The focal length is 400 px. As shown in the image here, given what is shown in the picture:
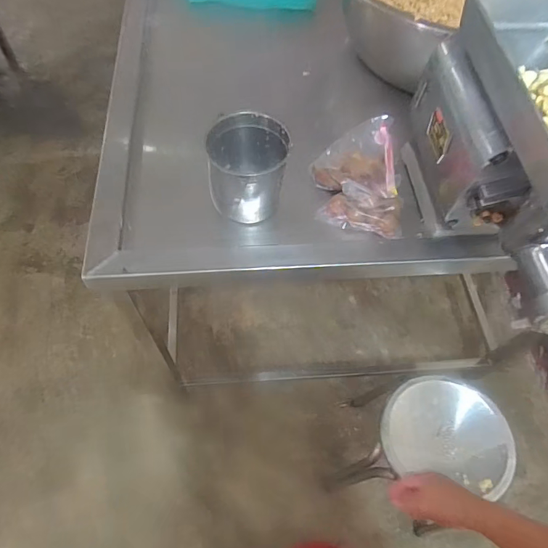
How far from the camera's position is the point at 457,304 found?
1.583 m

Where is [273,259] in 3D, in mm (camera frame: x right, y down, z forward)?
(-4, -22, 733)

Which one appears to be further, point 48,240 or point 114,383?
point 48,240

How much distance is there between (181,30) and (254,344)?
3.169ft

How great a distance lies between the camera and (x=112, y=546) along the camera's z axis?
3.564 feet

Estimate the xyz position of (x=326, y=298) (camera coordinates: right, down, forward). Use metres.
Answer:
(0.188, 0.096, 1.492)

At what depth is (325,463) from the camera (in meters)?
1.214

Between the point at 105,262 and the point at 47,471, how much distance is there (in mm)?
977

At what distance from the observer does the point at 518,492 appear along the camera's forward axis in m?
1.232

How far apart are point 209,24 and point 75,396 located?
3.927 ft

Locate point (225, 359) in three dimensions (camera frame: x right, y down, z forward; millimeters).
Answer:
(-177, 310, 1407)

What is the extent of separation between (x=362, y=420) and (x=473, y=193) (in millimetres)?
929

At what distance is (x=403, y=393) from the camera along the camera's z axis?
0.903m

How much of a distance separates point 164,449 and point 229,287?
612mm

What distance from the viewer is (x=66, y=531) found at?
3.632 feet

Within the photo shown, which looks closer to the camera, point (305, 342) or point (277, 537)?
point (277, 537)

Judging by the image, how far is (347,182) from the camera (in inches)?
26.20

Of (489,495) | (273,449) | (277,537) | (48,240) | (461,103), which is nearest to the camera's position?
(461,103)

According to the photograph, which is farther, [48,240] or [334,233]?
[48,240]

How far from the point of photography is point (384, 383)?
1377 mm

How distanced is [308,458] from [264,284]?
63.3 centimetres

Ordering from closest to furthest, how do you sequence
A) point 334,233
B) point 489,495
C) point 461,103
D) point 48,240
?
point 461,103
point 334,233
point 489,495
point 48,240

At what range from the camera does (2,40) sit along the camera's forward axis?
2.124m
